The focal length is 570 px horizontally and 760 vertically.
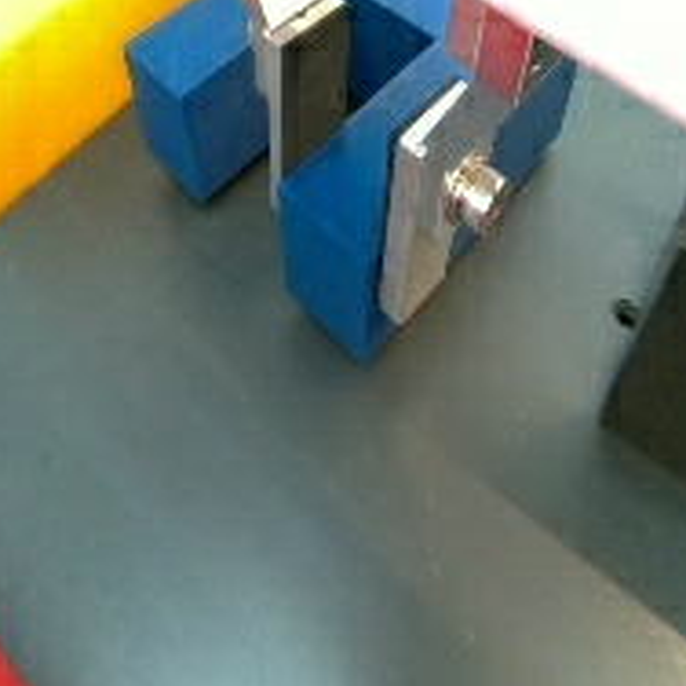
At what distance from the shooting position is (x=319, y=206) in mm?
150

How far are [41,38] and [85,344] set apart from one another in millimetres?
80

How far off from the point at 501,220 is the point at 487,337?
0.037 meters

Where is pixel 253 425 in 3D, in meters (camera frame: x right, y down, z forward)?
(-0.024, 0.016, 0.151)

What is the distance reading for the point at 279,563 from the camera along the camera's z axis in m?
0.133

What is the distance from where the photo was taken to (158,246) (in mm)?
182

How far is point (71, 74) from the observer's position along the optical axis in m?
0.194

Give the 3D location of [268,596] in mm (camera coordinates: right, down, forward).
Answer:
(-17, 44, 130)

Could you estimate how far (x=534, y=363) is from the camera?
0.159 m

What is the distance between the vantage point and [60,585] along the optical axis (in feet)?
0.430

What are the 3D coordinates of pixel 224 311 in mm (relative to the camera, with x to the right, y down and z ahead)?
(-35, -7, 169)

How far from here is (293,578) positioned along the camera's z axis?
0.432 ft

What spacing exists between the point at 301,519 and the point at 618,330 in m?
0.098

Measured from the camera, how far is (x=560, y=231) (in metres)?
0.182

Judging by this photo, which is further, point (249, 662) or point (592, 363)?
point (592, 363)

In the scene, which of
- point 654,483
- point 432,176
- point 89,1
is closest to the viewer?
point 432,176

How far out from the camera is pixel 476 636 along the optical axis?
0.126m

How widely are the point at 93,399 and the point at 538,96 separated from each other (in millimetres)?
151

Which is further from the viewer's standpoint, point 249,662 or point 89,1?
point 89,1

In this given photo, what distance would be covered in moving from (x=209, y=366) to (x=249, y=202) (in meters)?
0.051

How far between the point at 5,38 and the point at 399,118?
4.91 inches

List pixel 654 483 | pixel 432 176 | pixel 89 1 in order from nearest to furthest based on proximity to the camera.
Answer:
pixel 432 176
pixel 654 483
pixel 89 1

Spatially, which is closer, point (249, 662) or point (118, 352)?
point (249, 662)
